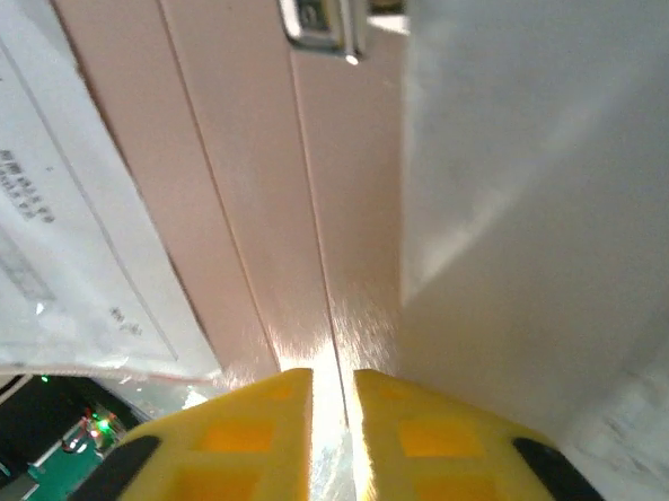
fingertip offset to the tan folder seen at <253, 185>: 1.5 cm left, 4.4 cm up, 0.4 cm forward
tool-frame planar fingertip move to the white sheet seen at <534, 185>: 2.2 cm right, 5.4 cm up
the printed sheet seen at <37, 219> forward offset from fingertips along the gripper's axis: 3.0 cm
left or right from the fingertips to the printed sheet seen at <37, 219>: left
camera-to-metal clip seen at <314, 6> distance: 5.1 cm
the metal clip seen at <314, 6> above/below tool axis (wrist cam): 7.2 cm up
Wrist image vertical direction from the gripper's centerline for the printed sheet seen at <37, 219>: up
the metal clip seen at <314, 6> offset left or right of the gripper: 0.3 cm left
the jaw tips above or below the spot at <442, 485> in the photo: above
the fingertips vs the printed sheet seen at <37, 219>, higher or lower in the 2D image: lower
